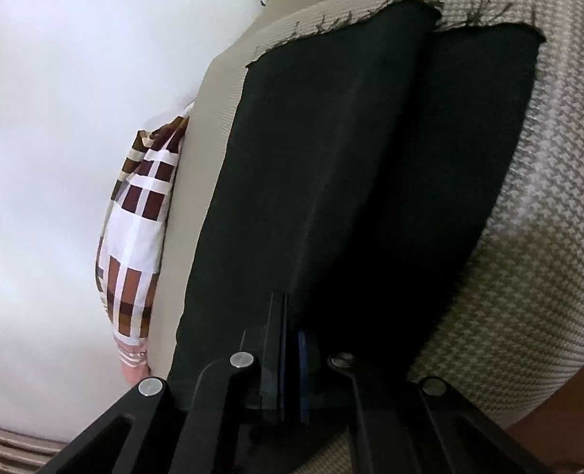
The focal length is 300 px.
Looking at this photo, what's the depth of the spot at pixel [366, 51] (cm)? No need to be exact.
approx. 10 centimeters

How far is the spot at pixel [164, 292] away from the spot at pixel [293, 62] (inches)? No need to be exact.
approx. 18 inches

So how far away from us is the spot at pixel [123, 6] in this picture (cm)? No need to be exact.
approx. 44 centimeters

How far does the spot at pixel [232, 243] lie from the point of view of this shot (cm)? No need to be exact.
approx. 20 centimeters

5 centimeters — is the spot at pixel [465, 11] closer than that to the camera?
no

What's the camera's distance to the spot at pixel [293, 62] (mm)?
approx. 158 millimeters

